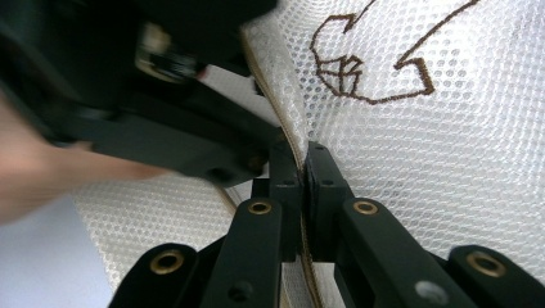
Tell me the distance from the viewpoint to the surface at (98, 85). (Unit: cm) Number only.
7.1
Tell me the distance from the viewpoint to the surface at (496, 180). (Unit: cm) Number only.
13.3
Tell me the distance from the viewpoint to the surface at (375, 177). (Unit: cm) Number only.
12.8
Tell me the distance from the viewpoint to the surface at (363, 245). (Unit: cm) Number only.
6.0
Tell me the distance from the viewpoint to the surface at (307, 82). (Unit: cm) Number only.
15.8
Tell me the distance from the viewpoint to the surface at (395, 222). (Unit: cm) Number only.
6.6
